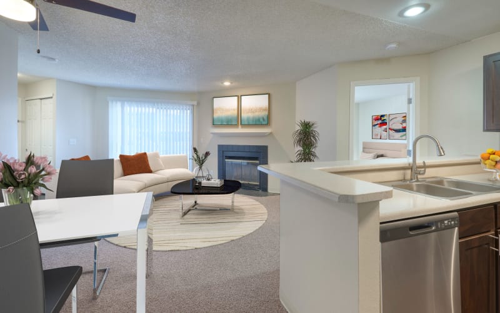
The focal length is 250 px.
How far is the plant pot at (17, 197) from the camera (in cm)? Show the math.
Opposite edges: (2, 196), (33, 196)
Real span: about 16.7 cm
Apparent span = 33 - 2 = 31 px
Depth = focal length * real span / apparent span = 250 * 16.7 / 31 = 134.7 cm
